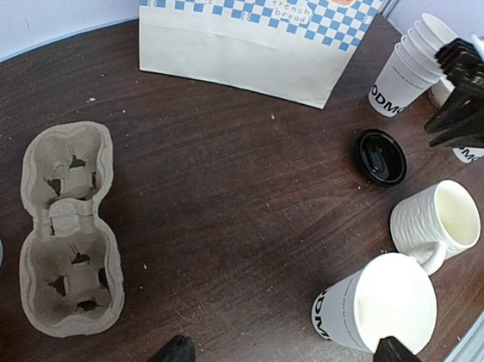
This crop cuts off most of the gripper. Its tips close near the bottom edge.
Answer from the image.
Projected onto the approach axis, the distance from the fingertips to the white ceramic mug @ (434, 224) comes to 20.2 cm.
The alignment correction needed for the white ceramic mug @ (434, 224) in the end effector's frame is 16.9 cm right and 5.8 cm down.
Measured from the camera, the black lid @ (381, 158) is 41.2 cm away.
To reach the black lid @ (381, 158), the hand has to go right.
